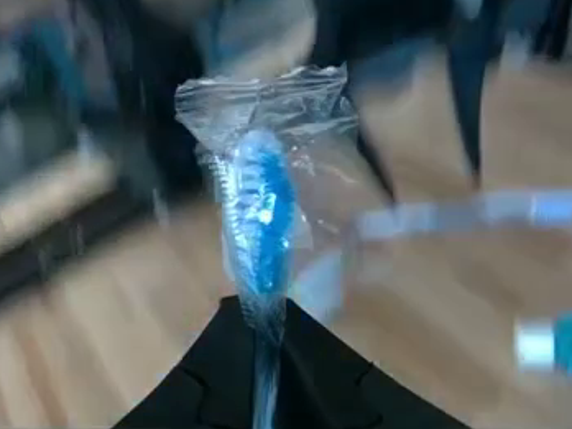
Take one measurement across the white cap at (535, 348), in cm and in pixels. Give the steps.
Real span ≈ 3.2 cm
Edges: (535, 321), (535, 369)
Span in pixels = 369 - 321 = 48 px
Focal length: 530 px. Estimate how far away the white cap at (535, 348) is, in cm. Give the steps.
Depth = focal length × real span / span in pixels = 530 × 3.2 / 48 = 35.3 cm
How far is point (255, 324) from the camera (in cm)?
9.1
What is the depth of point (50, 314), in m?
0.507
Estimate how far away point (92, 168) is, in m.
0.660
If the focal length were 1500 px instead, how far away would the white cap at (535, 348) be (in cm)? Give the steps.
Depth = focal length × real span / span in pixels = 1500 × 3.2 / 48 = 100.0 cm
